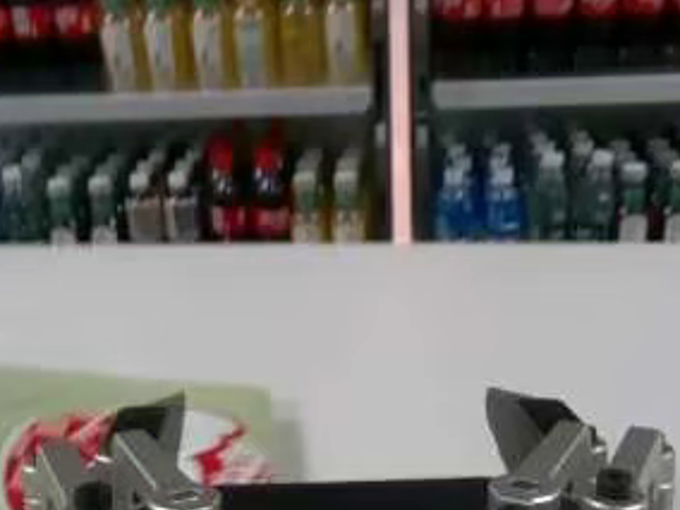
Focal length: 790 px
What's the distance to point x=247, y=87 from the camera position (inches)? Estimated at 51.1 in.
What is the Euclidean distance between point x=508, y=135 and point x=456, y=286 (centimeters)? About 111.9 cm.
